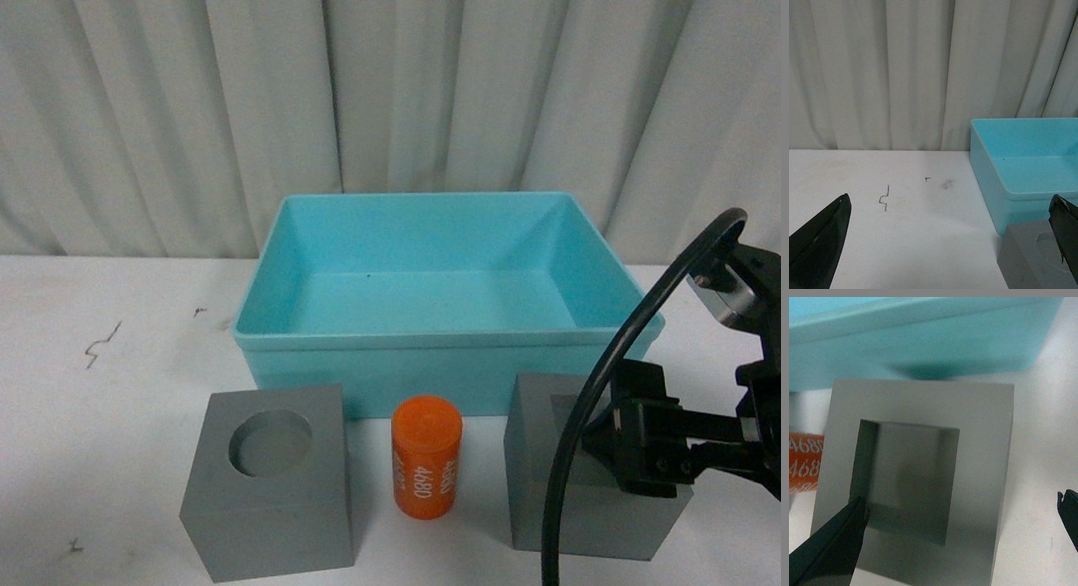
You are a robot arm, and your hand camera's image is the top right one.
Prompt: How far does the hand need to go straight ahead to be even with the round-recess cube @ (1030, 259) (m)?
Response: 0.092 m.

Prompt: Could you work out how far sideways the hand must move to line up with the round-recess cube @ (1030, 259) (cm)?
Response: Something like 11.1 cm right.

